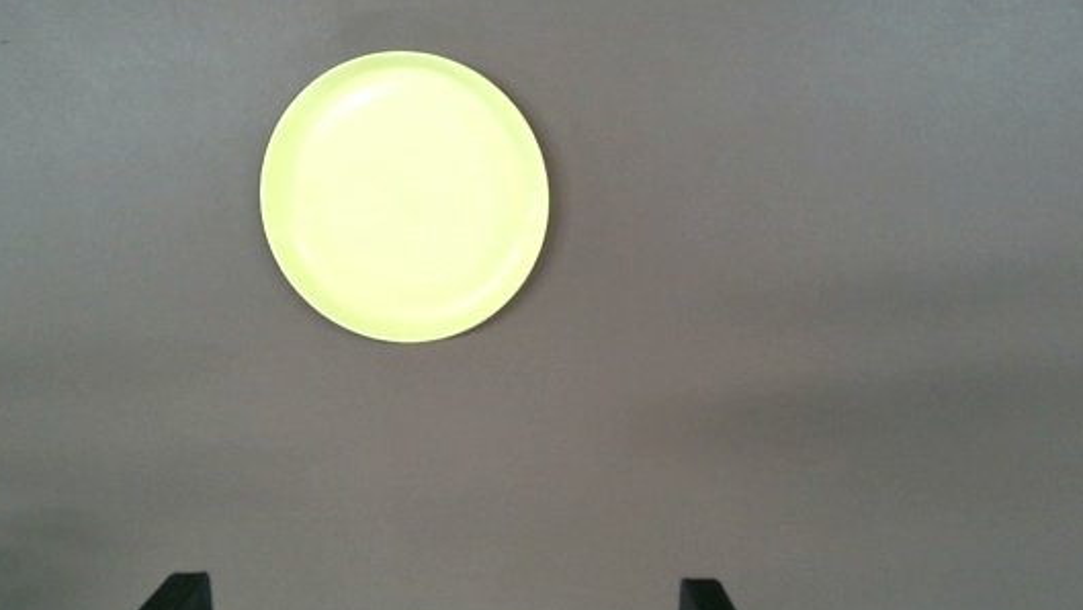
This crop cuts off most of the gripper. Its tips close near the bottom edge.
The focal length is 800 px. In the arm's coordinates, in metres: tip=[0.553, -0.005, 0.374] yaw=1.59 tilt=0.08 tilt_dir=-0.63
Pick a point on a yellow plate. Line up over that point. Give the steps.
Yellow plate: at (404, 175)
Where the gripper would land: (513, 297)
Offset right in the image ≈ -0.069 m
Offset up in the image ≈ 0.082 m
Image right, in the arm's axes = (cos(yaw), sin(yaw)) = (cos(1.59), sin(1.59)) = (-0.019, 1.000)
Image up, in the arm's axes = (-sin(yaw), cos(yaw)) = (-1.000, -0.019)
Move = offset right · image right + offset up · image up = -0.069 · (-0.019, 1.000) + 0.082 · (-1.000, -0.019) = (-0.081, -0.071) m
Goal = tip + move = (0.553, -0.005) + (-0.081, -0.071) = (0.472, -0.076) m
Length of the move = √((-0.081)² + (-0.071)²) = 0.108 m
Lined up already (within 0.02 m)? 0.108 ≥ 0.02, so no
